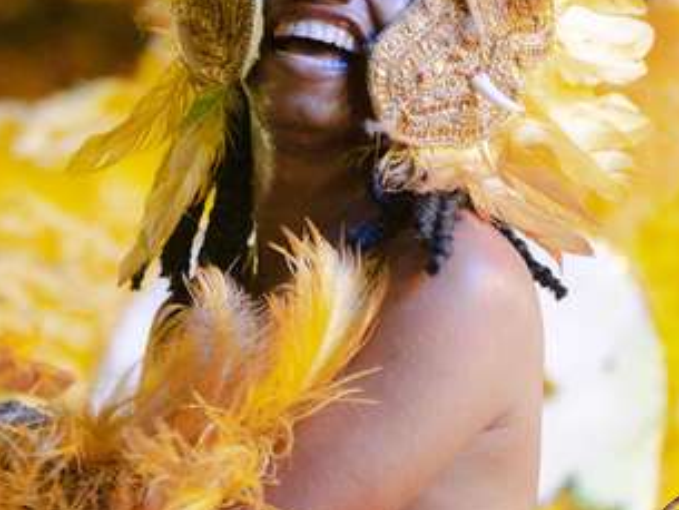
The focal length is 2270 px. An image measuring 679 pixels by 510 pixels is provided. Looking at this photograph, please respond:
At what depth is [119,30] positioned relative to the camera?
1090 cm

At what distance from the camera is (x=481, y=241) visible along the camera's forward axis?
2800mm

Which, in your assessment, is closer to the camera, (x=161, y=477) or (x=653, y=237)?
(x=161, y=477)

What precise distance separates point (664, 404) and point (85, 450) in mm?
2242

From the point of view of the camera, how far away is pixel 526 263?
2974 mm

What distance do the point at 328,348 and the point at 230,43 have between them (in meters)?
0.51

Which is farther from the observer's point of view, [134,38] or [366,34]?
[134,38]

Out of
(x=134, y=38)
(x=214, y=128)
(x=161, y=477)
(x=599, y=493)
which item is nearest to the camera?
(x=161, y=477)

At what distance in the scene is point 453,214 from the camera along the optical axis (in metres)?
2.79

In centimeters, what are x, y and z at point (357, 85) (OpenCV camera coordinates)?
(2, -21, 284)

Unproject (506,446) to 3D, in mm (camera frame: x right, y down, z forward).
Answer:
(206, 236, 2824)

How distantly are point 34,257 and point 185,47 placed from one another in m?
2.56

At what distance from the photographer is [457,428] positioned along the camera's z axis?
8.80 ft

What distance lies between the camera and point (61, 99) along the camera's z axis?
5.96 metres

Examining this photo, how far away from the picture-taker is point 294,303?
2.62m

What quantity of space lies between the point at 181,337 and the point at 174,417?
4.5 inches

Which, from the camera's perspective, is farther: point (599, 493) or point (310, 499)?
point (599, 493)

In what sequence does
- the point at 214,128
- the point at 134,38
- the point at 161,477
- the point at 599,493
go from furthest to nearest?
1. the point at 134,38
2. the point at 599,493
3. the point at 214,128
4. the point at 161,477

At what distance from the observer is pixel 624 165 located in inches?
127

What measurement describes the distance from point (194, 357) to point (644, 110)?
2540mm

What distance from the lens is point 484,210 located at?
9.48 feet

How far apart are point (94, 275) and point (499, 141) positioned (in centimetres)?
255

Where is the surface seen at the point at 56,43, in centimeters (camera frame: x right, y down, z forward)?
(-137, -102, 1093)
